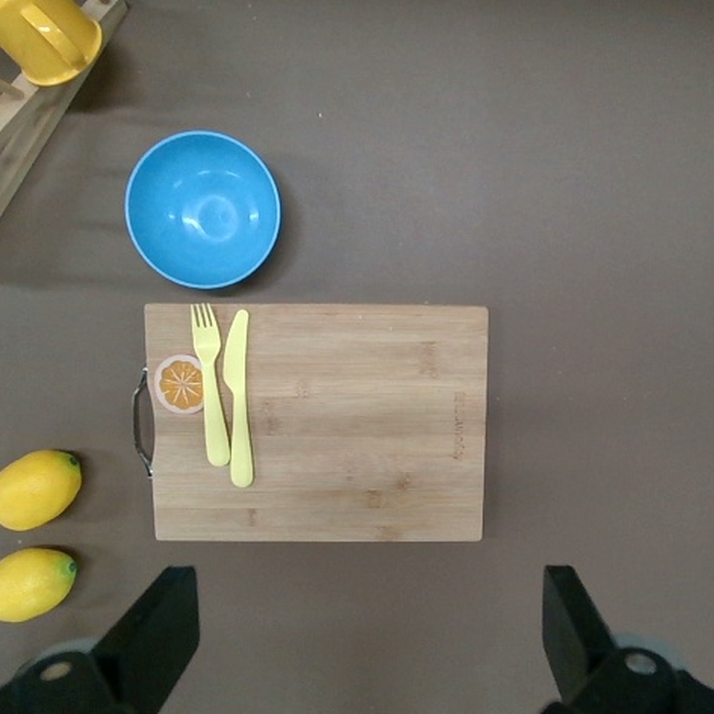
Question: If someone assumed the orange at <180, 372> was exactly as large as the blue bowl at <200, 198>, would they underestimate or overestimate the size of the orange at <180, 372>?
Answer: overestimate

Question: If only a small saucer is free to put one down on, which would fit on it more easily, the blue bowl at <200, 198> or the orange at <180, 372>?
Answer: the orange

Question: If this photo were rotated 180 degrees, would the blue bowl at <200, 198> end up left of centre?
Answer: no

